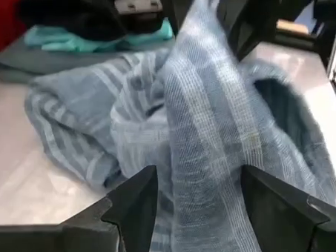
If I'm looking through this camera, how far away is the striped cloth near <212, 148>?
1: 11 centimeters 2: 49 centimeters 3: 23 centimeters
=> 1
